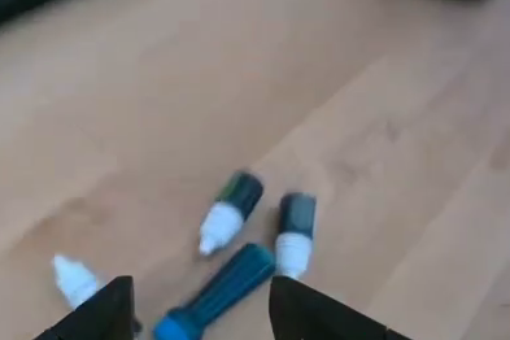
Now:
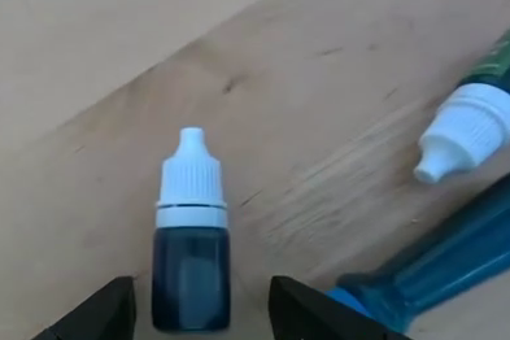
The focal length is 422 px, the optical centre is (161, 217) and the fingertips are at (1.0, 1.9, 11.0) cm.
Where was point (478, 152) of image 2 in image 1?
[224, 236]
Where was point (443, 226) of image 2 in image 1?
[216, 277]
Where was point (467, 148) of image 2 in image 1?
[219, 235]
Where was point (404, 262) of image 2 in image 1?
[197, 298]
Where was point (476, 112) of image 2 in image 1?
[220, 217]
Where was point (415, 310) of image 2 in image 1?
[204, 321]
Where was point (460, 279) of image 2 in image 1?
[223, 301]
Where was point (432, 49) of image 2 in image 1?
[201, 190]
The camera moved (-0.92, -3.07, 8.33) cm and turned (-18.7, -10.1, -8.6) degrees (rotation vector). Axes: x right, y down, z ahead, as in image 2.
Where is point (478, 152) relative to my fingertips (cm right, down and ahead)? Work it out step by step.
Match in image 1: (224, 236)
Lens distortion: small
Corrected for the turn = (224, 236) rotated by (18.7, 10.1, 8.6) degrees = (314, 109)
Disparity in x = 314 - 478 = -164 px
Pixels from centre = 314 - 161 = 153 px
Depth = (focal length * move right - pixels from centre * move ahead) / disparity = (422 * (-0.92) - 153 * 8.33) / (-164) = (-388.24 - 1274.49) / (-164) = -1662.73 / (-164) = 10.1 cm
Right of the camera = (x - centre x) * depth / focal length = (478 - 161) * 10.1 / 422 = 7.6 cm
Down from the camera = (y - centre y) * depth / focal length = (152 - 217) * 10.1 / 422 = -1.6 cm
Offset = (right, down, depth) - fingertips = (7.6, -1.6, 10.1) - (1.0, 1.9, 11.0) = (6.6, -3.5, -0.9) cm
Between the fingers? no
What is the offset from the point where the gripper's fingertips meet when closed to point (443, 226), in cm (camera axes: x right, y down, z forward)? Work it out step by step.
Match in image 1: (216, 277)
Lens distortion: small
Corrected for the turn = (216, 277) rotated by (18.7, 10.1, 8.6) degrees = (295, 152)
Disparity in x = 295 - 443 = -148 px
Pixels from centre = 295 - 161 = 134 px
Depth = (focal length * move right - pixels from centre * move ahead) / disparity = (422 * (-0.92) - 134 * 8.33) / (-148) = (-388.24 - 1116.22) / (-148) = -1504.46 / (-148) = 10.2 cm
Right of the camera = (x - centre x) * depth / focal length = (443 - 161) * 10.2 / 422 = 6.8 cm
Down from the camera = (y - centre y) * depth / focal length = (226 - 217) * 10.2 / 422 = 0.2 cm
Offset = (right, down, depth) - fingertips = (6.8, 0.2, 10.2) - (1.0, 1.9, 11.0) = (5.8, -1.7, -0.8) cm
Between the fingers? no
